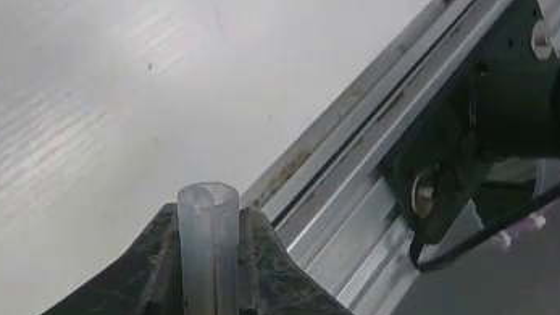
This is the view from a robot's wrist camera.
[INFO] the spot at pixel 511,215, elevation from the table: 0.015 m
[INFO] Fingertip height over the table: 0.115 m
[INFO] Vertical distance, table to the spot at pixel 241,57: 0.000 m
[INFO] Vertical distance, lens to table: 0.236 m
